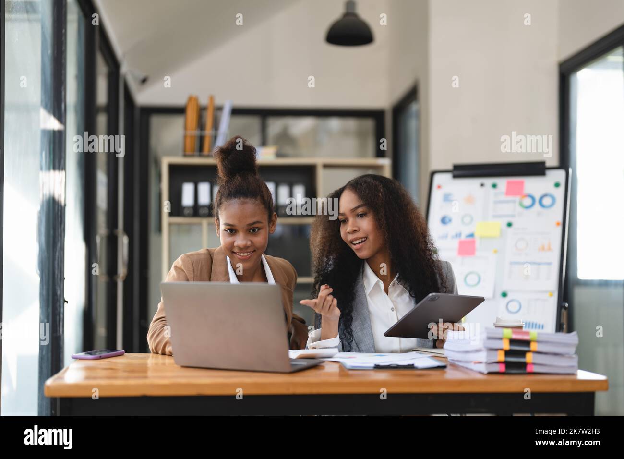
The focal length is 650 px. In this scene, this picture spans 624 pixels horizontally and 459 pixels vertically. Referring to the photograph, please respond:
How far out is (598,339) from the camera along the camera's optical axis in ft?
11.8

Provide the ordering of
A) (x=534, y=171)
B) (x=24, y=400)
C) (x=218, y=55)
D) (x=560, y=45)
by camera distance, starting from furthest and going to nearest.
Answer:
(x=218, y=55), (x=560, y=45), (x=534, y=171), (x=24, y=400)

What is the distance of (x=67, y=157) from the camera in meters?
3.00

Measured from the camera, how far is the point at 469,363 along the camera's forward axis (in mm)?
1572

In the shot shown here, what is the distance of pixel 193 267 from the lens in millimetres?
2014

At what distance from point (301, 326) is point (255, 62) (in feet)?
12.1

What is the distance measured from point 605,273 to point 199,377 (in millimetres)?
2805

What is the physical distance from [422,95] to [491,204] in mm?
1389

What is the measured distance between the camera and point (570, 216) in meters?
3.82

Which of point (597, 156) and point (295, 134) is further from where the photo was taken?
point (295, 134)

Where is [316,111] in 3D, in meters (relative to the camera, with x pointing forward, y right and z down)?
(5.55, 0.04, -1.01)

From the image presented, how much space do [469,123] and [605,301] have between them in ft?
4.49

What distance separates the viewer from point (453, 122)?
4172 mm

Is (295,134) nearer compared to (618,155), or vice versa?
(618,155)

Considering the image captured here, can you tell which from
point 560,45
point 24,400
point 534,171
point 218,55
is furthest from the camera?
point 218,55

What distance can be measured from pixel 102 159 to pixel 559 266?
2.67 m

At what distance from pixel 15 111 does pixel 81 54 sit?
137 centimetres

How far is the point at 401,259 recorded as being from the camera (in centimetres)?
224

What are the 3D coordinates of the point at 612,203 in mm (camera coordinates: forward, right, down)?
(3443, 1599, -139)

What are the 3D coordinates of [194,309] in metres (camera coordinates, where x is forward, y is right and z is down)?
(1.49, -0.27, 0.18)

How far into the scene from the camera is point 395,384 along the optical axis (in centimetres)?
139

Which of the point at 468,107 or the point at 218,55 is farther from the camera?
the point at 218,55

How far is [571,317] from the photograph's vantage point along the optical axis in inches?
152
